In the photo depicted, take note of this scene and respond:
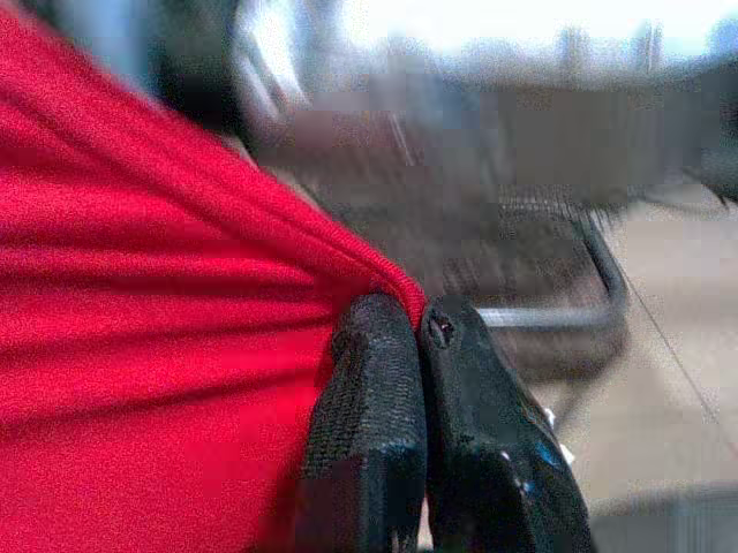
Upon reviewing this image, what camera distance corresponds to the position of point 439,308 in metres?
0.08

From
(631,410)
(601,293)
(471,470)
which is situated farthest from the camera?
(631,410)

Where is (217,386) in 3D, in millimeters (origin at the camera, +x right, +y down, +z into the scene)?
(-31, 21, 94)

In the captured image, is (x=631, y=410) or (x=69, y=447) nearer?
(x=69, y=447)

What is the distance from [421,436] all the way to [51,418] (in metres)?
0.07

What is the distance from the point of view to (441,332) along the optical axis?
0.08m

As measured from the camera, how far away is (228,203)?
0.09m

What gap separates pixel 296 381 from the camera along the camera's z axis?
100 millimetres

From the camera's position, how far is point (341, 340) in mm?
78

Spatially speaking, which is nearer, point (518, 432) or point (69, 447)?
point (518, 432)

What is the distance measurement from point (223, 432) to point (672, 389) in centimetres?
102.4

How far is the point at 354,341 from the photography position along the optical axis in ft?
0.24

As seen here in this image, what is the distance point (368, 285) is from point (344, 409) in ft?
0.10

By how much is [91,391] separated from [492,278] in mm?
574

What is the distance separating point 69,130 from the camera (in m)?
0.08

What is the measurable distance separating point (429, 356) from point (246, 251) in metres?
0.04

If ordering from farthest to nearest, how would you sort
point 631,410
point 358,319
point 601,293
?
point 631,410, point 601,293, point 358,319

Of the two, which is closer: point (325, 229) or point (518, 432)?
point (518, 432)

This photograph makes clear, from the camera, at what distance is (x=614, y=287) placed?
59.8cm

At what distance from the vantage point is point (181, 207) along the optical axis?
8.6 centimetres

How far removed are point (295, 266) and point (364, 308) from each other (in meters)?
0.02

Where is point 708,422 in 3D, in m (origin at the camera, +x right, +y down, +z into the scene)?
(0.629, 0.264, 0.858)

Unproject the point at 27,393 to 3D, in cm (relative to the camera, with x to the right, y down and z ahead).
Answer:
(-6.3, 2.1, 8.5)
